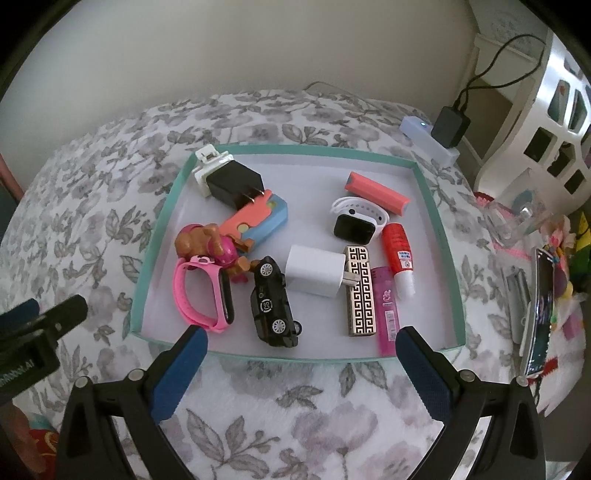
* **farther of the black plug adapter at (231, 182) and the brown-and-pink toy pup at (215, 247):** The black plug adapter
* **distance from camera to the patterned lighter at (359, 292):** 18.6 centimeters
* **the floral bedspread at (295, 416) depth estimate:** 15.4 centimeters
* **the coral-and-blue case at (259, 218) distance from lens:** 21.0 centimeters
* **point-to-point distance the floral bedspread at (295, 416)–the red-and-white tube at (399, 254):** 17.0 centimeters
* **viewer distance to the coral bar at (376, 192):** 21.8 centimeters
